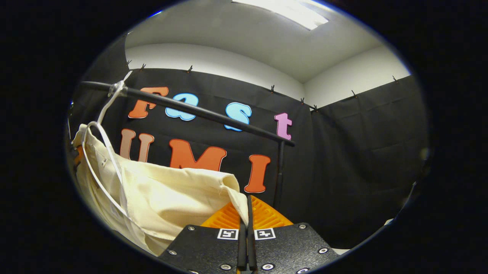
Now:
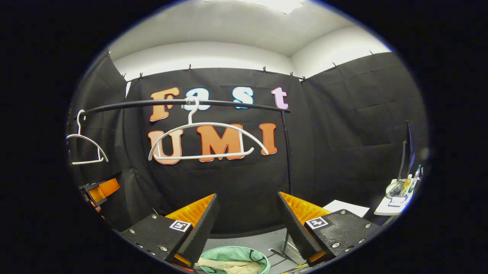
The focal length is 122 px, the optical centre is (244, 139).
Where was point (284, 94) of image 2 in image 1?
[289, 123]
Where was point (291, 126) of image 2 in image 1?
[289, 165]
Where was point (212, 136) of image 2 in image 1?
[186, 155]
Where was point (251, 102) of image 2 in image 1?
[245, 123]
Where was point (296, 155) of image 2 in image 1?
[286, 199]
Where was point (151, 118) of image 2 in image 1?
[129, 114]
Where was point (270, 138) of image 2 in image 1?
[260, 174]
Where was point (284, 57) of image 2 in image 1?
[297, 82]
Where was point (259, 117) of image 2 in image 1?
[251, 145]
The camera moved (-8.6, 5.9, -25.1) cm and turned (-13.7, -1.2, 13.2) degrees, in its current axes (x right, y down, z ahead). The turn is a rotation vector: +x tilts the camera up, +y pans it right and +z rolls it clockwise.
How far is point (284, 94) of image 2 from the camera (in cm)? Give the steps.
Match in image 1: (289, 123)
Lens distortion: too large to triangulate
Depth by eye: about 122.0 cm
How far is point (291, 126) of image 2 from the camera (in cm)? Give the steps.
Match in image 1: (289, 165)
Lens distortion: small
Corrected for the turn = (289, 165) rotated by (13.7, 1.2, -13.2) degrees = (293, 125)
Shift in x = 293 - 291 = 2 px, too small to triangulate
Depth by eye: about 120.8 cm
